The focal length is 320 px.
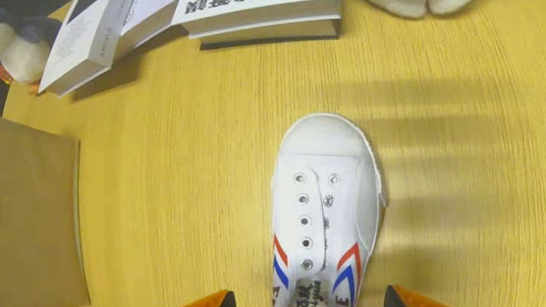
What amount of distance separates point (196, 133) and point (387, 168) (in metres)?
0.20

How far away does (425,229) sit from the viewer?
239 mm

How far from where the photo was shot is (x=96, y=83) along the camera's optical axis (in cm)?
43.3

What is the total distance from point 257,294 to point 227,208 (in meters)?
0.10

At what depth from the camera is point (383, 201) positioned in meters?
0.25

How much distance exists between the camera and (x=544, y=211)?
0.20 meters

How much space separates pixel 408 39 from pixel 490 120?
0.12 m

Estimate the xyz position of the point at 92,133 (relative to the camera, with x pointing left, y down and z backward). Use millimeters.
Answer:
(256, -35, -407)

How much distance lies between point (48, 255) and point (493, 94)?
21.05 inches

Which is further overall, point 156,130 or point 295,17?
point 156,130

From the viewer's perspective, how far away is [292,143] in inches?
9.92

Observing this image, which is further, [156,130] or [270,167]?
[156,130]

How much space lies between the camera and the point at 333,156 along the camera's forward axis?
0.23 meters

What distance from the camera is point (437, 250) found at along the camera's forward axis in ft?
0.76

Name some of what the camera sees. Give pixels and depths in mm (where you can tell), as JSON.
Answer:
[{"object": "small penguin", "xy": [10, 44]}, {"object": "table", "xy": [534, 196], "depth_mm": 208}]

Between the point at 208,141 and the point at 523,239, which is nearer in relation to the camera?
the point at 523,239

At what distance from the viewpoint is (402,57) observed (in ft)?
0.91

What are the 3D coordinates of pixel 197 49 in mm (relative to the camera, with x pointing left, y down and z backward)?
(95, -147, -372)
